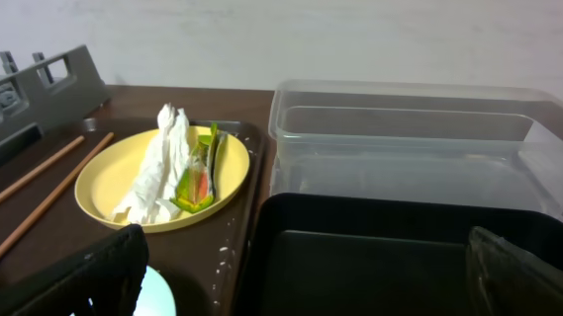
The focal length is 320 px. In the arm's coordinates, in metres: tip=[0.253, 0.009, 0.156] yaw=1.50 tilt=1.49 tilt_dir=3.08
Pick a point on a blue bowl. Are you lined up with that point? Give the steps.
Blue bowl: at (157, 296)
Going straight down, the gripper lands: below the picture
Gap right in the picture ≈ -0.099 m
Gap up in the picture ≈ 0.068 m
Picture right, in the arm's axes = (cos(yaw), sin(yaw)) = (cos(1.50), sin(1.50)) = (0.071, 0.997)
Picture up, in the arm's axes = (-sin(yaw), cos(yaw)) = (-0.997, 0.071)
Move = gap right * picture right + gap up * picture up = -0.099 * (0.071, 0.997) + 0.068 * (-0.997, 0.071) = (-0.075, -0.094) m
Target = tip + move = (0.253, 0.009) + (-0.075, -0.094) = (0.178, -0.085) m
Distance to move = sqrt((-0.075)^2 + (-0.094)^2) = 0.120 m
Lined up (within 0.02 m)? 0.120 >= 0.02, so no
